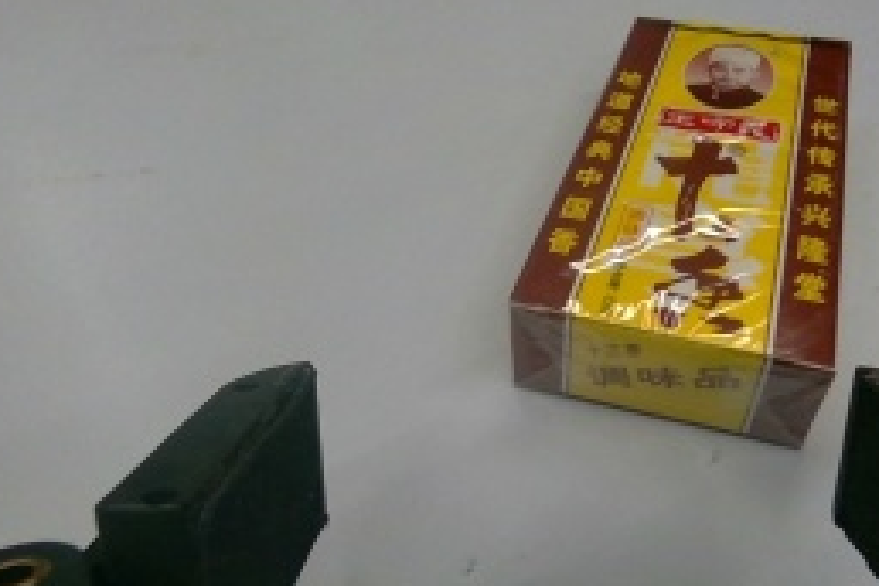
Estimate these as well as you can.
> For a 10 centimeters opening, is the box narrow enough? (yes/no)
yes
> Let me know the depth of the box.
around 13.7 centimeters
